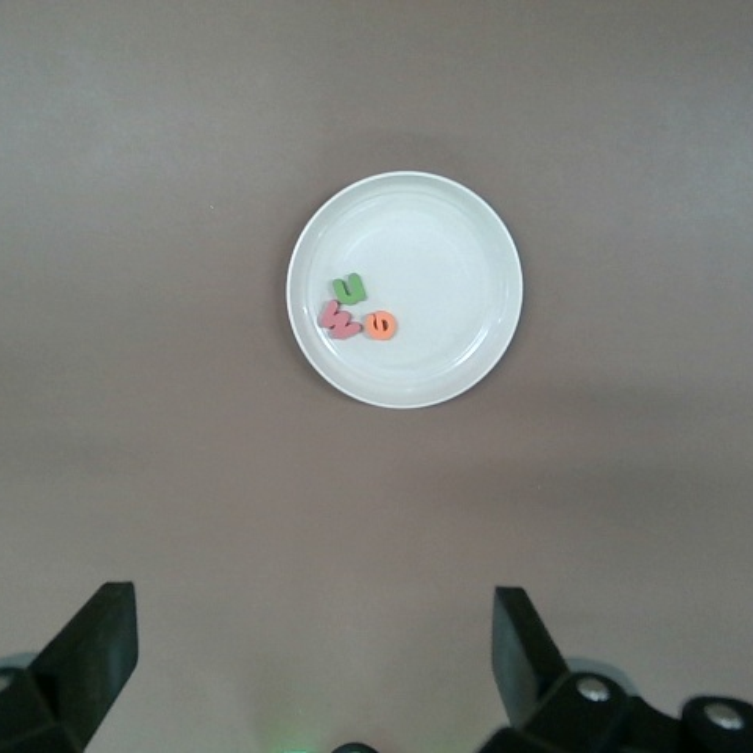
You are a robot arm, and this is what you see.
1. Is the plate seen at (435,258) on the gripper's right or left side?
right
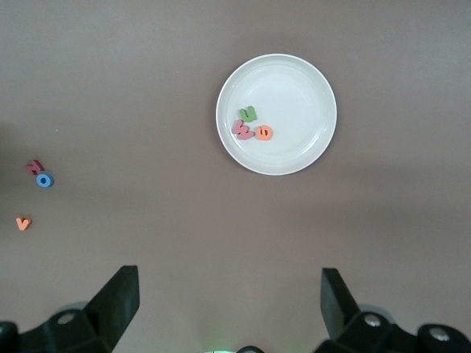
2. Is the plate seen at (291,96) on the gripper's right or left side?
right
